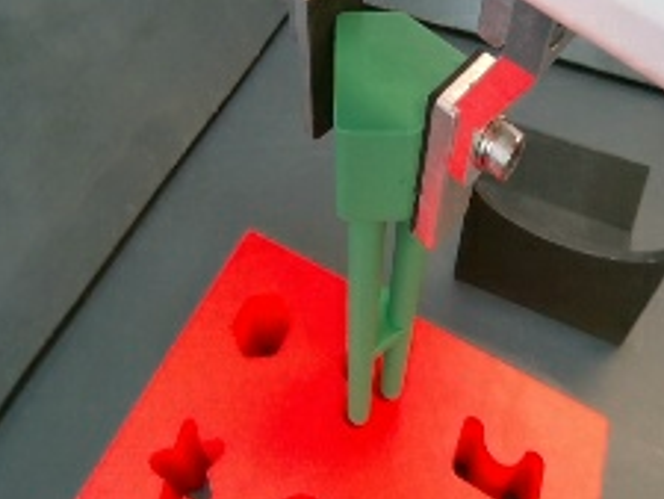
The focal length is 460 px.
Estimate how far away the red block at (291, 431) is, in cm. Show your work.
Actual size ≈ 25.0 cm
Edges: (122, 431), (606, 431)
Size in the image = 606 - 122 = 484 px
Distance = focal length · actual size / size in the image = 460 · 25.0 / 484 = 23.8 cm
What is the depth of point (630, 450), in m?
0.278
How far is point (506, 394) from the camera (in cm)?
24.5
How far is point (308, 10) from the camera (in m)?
0.129
